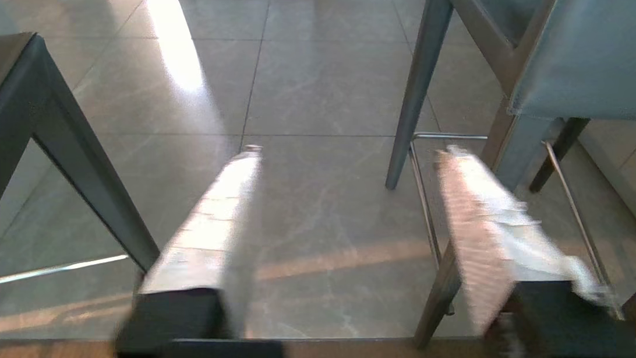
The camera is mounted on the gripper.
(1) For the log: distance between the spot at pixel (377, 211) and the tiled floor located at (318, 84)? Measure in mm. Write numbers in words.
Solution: Five hundred eighty-two millimetres.
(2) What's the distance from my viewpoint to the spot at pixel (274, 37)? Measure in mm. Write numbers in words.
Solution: One thousand five hundred forty-eight millimetres.
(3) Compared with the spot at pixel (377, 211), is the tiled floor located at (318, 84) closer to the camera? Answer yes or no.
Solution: No.
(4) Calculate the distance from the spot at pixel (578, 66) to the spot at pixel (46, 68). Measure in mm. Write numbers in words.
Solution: Four hundred seventy-nine millimetres.
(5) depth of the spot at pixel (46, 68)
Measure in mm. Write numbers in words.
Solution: Three hundred fifty-six millimetres.
